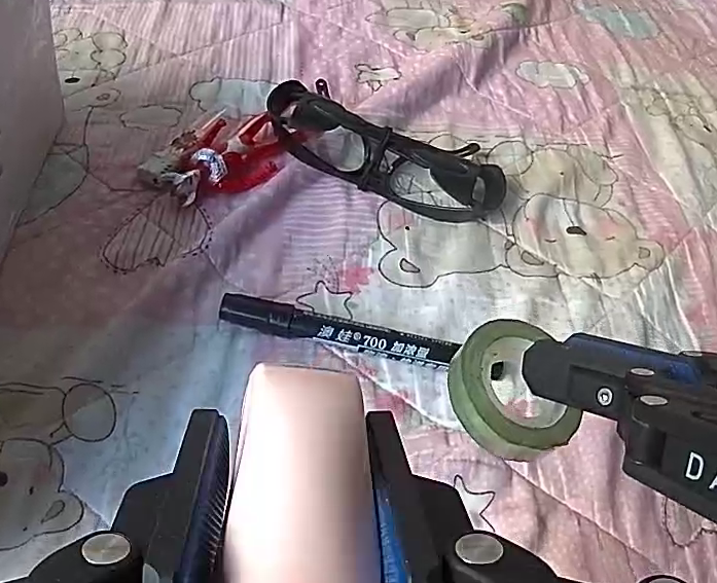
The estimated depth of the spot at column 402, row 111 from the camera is 0.409 m.
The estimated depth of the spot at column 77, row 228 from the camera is 0.317 m.
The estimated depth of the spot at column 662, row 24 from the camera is 0.614 m.
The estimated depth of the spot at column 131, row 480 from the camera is 0.237 m.
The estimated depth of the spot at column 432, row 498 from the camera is 0.096 m.
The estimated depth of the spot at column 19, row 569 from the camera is 0.204 m.
